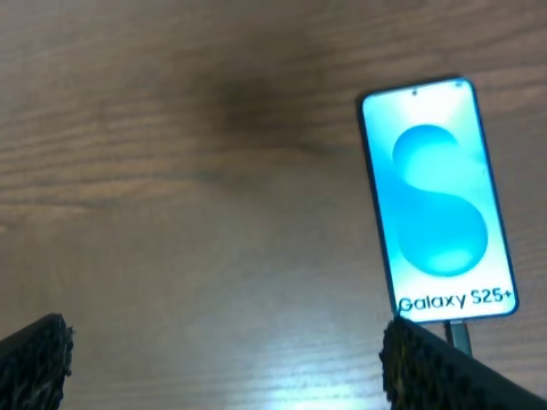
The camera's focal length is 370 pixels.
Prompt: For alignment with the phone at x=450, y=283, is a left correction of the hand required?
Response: Nope

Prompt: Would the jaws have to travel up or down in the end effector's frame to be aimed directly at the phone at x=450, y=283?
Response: Down

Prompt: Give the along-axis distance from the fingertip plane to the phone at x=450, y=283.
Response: About 4.7 in

